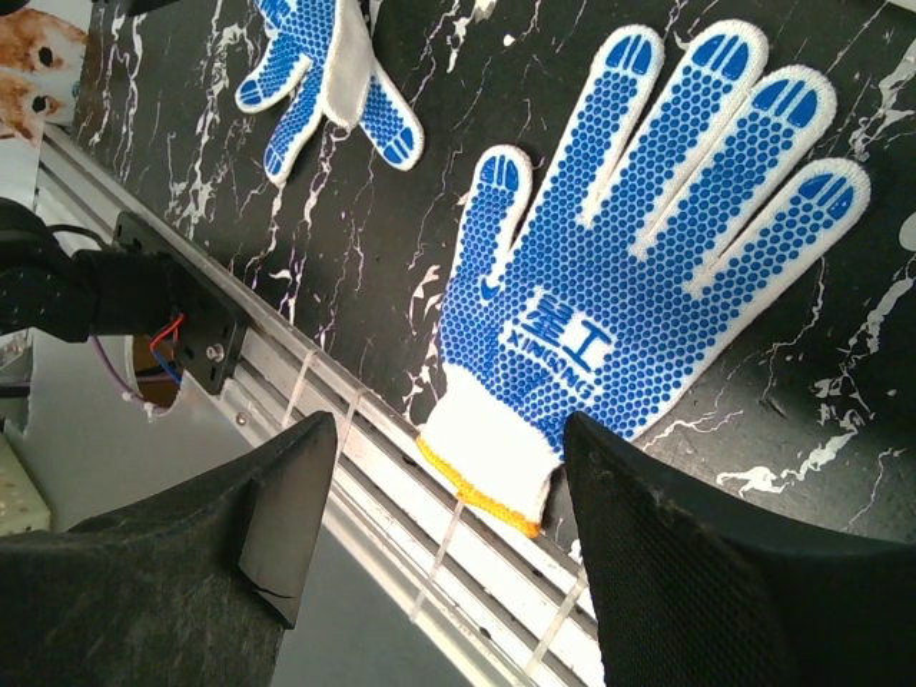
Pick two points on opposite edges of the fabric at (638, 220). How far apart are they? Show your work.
Actual size: about 22.1 cm
Endpoints: (419, 441), (791, 66)
Apparent size = sqrt((791 - 419)^2 + (441 - 66)^2) = 528 px
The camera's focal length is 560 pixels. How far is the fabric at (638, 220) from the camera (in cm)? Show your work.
Depth = focal length * actual size / apparent size = 560 * 22.1 / 528 = 23.4 cm
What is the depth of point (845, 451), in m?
0.193
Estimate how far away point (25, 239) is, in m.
0.326
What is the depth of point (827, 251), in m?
0.193
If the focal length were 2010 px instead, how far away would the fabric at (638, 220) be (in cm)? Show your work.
Depth = focal length * actual size / apparent size = 2010 * 22.1 / 528 = 84.1 cm
